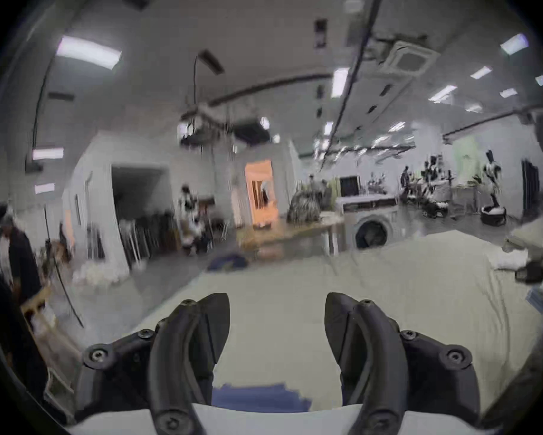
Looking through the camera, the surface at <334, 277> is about 0.8 metres away.
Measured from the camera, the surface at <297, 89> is 5.7 metres away.
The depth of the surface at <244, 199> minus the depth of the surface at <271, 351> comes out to 6.6 metres.
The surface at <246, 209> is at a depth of 7.0 metres.
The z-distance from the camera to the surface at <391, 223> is 1.4 metres.
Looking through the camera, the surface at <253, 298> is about 0.7 metres away.
